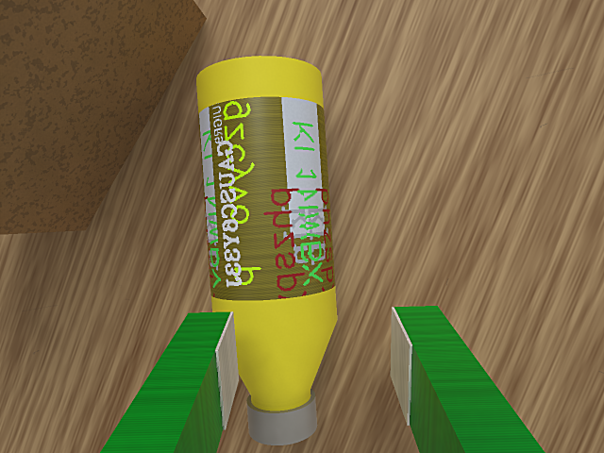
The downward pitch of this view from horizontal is 83°.
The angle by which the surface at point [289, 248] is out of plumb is 63°.
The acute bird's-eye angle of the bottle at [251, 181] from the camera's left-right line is 86°.
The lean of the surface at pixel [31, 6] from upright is 0°.
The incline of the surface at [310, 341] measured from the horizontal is 47°.
